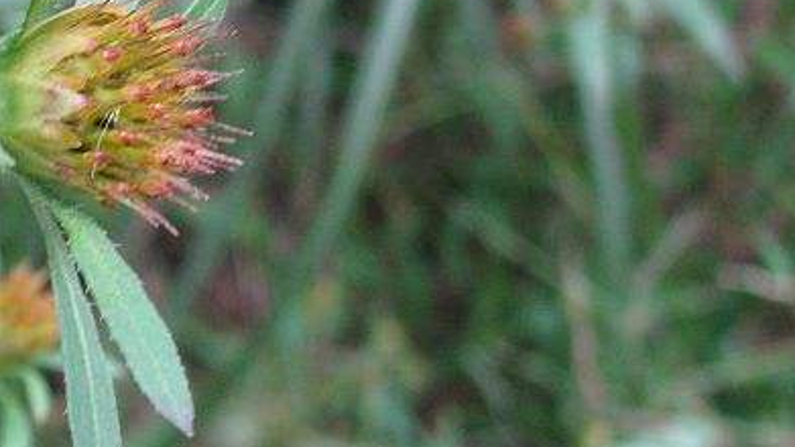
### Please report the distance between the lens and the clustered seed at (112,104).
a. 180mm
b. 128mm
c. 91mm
a. 180mm

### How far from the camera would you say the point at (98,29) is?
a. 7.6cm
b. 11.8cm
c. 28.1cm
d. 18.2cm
d. 18.2cm

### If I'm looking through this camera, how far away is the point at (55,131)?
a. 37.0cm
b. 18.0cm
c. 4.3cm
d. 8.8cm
b. 18.0cm

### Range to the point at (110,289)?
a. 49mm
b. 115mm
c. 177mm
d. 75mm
c. 177mm

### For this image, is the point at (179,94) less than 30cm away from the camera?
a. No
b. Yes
b. Yes

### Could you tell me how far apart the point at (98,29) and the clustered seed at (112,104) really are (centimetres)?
0.6cm

